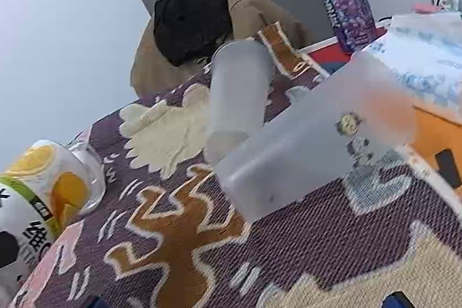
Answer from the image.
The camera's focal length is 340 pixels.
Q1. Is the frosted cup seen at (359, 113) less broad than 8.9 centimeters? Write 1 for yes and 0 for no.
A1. 1

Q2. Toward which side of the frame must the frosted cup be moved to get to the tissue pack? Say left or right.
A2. right

